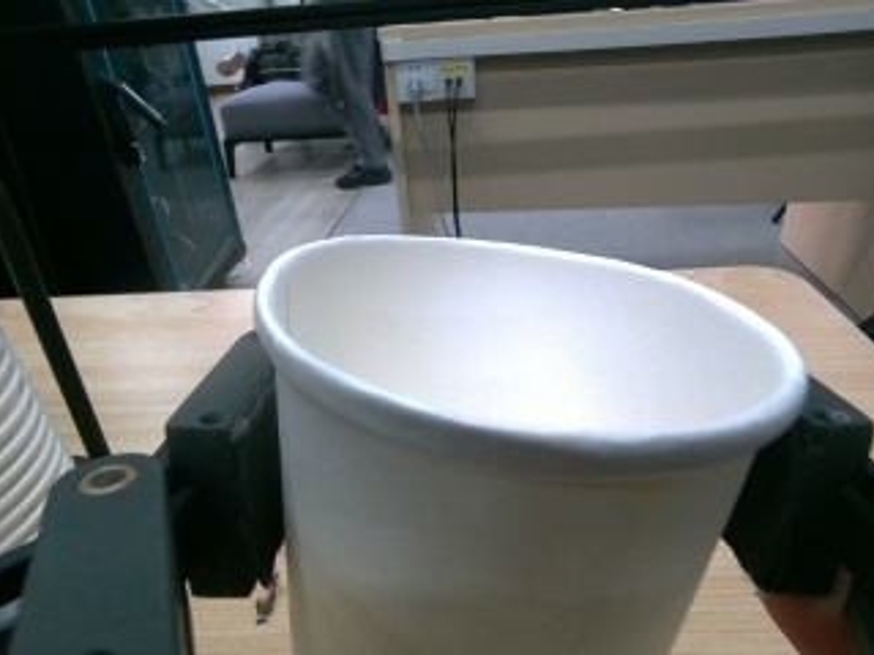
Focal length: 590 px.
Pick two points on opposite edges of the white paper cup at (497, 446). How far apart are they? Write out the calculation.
True size ~ 5.0 cm
Edge pixels: (282, 446), (760, 446)
Size in the image = 760 - 282 = 478 px
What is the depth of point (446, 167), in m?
1.36
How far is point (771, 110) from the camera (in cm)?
126.1
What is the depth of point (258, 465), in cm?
7.3
